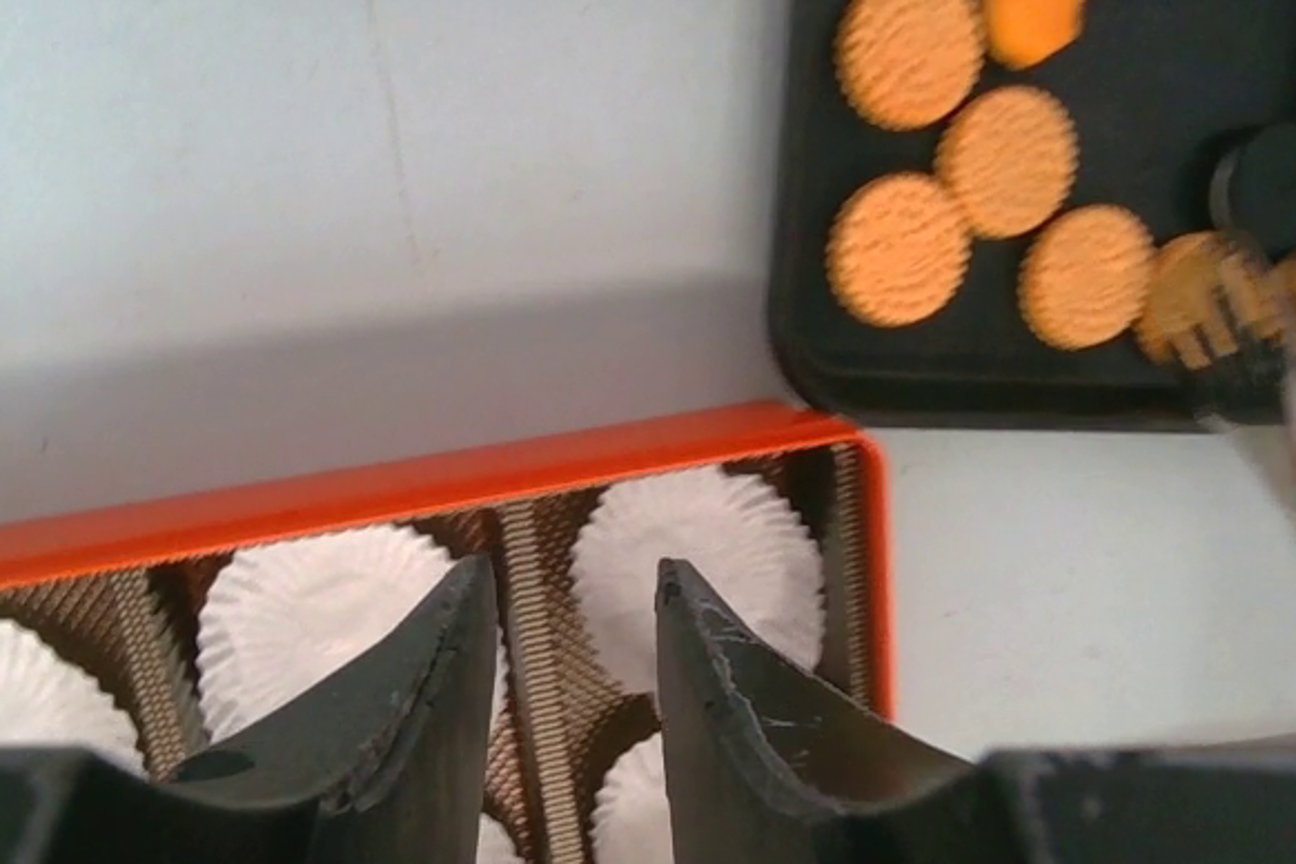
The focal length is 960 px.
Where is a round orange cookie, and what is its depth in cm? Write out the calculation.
Position in the image: (896, 239)
Edges: (843, 304), (948, 199)
Apparent size = √((948 - 843)² + (304 - 199)²) = 148 px
True size ≈ 4.9 cm
Distance from the camera = focal length · true size / apparent size = 960 · 4.9 / 148 = 31.8 cm
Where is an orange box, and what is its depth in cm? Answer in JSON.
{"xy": [163, 531], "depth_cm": 24.9}
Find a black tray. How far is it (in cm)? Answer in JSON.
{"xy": [1192, 61], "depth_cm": 33.9}
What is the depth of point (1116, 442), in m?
0.363
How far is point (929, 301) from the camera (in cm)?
32.2
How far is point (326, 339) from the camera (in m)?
0.292
